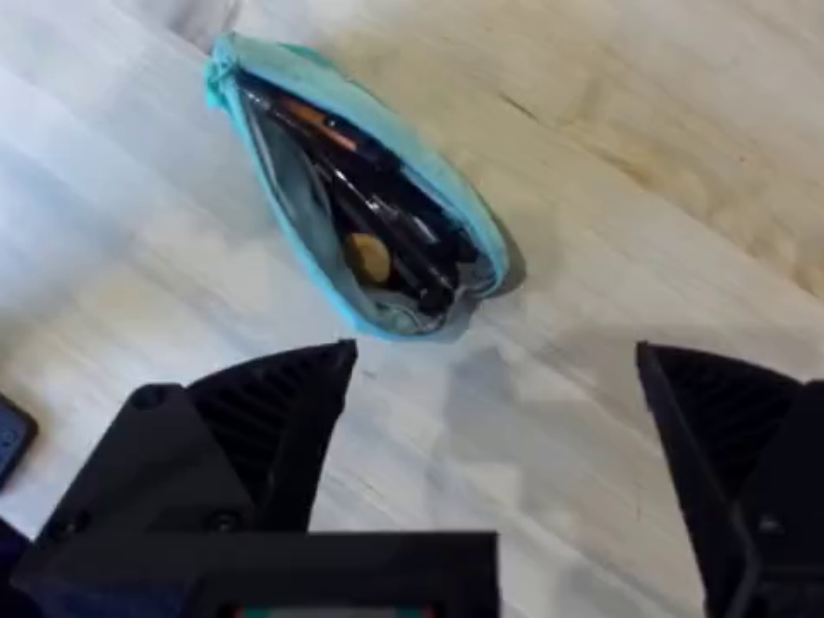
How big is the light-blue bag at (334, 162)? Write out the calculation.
Physical size ≈ 22.2 cm
Opposite edges: (230, 34), (461, 318)
Size in pixels = √((461 − 230)² + (318 − 34)²) = 366 px
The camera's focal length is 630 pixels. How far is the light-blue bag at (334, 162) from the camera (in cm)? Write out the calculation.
Depth = focal length × physical size / size in pixels = 630 × 22.2 / 366 = 38.2 cm
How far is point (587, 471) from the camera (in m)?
0.420
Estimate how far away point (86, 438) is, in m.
0.451
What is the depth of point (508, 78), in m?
0.435
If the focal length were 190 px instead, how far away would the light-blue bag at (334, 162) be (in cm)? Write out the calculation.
Depth = focal length × physical size / size in pixels = 190 × 22.2 / 366 = 11.5 cm
